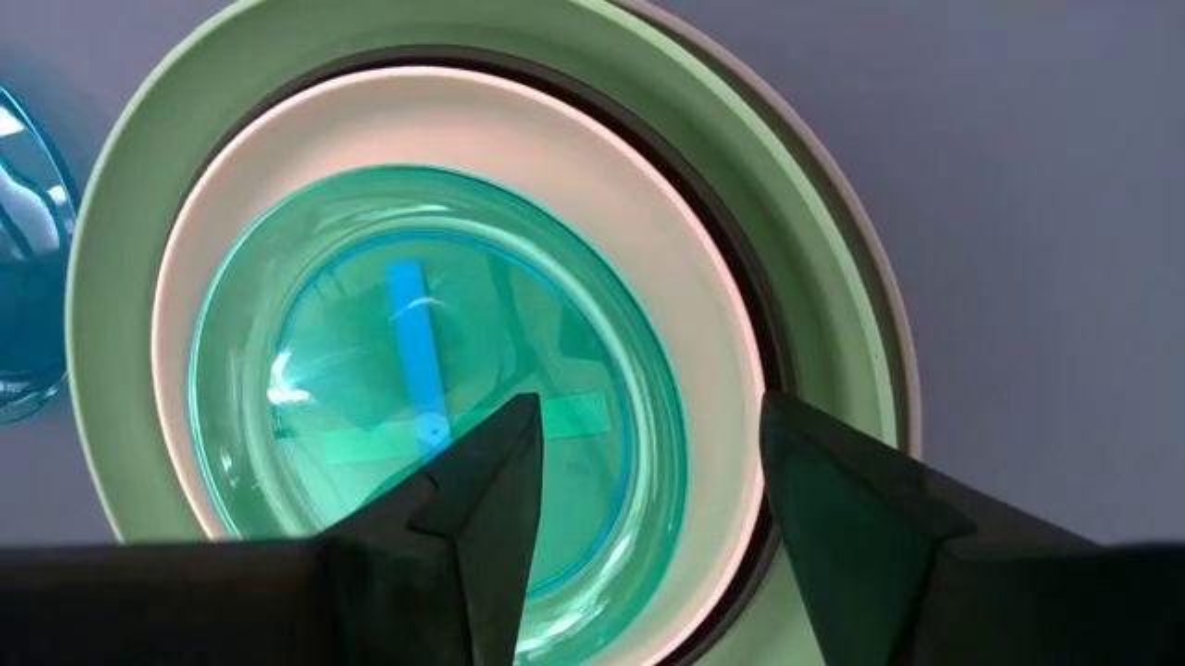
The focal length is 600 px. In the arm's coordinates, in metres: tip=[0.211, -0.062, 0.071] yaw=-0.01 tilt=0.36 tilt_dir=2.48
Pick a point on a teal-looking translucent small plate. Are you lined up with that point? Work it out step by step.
Teal-looking translucent small plate: at (352, 352)
Where the gripper would land: (684, 383)
Gap right in the picture ≈ -0.105 m
Gap up in the picture ≈ 0.001 m
Picture right, in the arm's axes = (cos(yaw), sin(yaw)) = (cos(-0.01), sin(-0.01)) = (1.000, -0.010)
Picture up, in the arm's axes = (-sin(yaw), cos(yaw)) = (0.010, 1.000)
Move = gap right * picture right + gap up * picture up = -0.105 * (1.000, -0.010) + 0.001 * (0.010, 1.000) = (-0.105, 0.002) m
Goal = tip + move = (0.211, -0.062) + (-0.105, 0.002) = (0.106, -0.060) m
Length of the move = sqrt((-0.105)^2 + 0.002^2) = 0.105 m
Lined up (within 0.02 m)? 0.105 >= 0.02, so no
